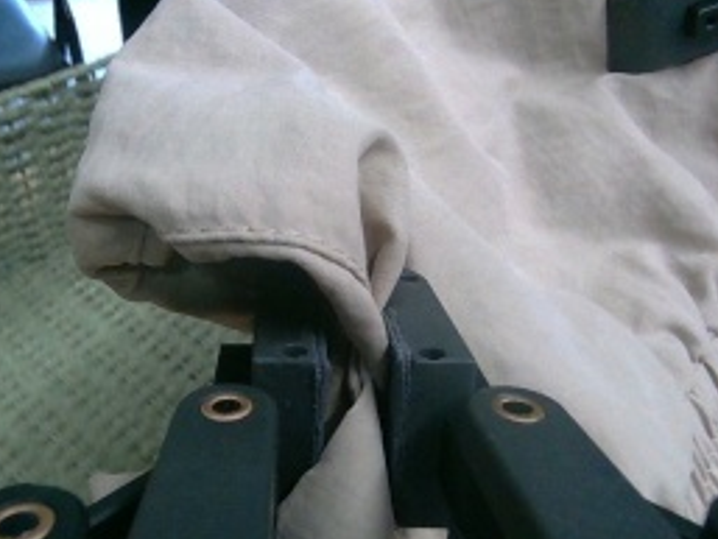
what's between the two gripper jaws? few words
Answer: a fold of beige fabric
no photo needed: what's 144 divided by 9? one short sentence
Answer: 144 divided by 9 is 16.
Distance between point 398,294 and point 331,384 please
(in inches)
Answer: 0.8
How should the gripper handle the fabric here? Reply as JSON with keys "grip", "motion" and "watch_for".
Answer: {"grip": "firm pinch on the folded material", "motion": "lift slowly and smoothly", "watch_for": "fabric slipping out or snagging on the gripper's joints"}
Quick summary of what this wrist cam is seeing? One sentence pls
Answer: A dark gripper is pinching a fold of beige fabric that has a stitched edge, with a greenish woven surface visible on the left.
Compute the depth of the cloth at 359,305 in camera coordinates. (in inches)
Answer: 3.5
